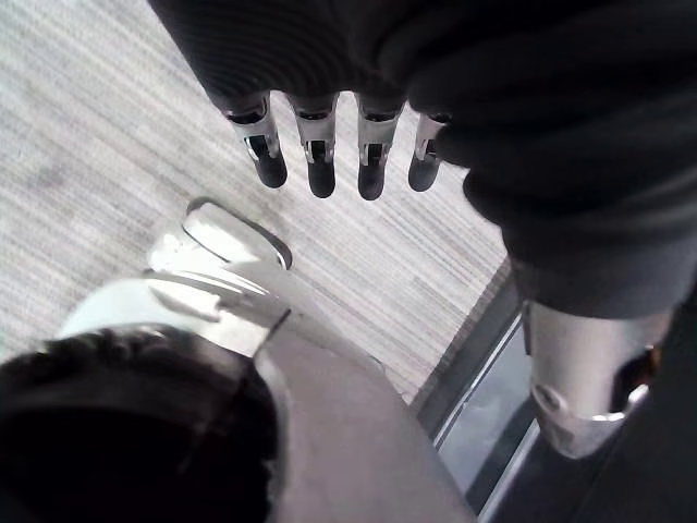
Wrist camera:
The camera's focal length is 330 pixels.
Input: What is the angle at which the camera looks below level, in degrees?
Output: 77
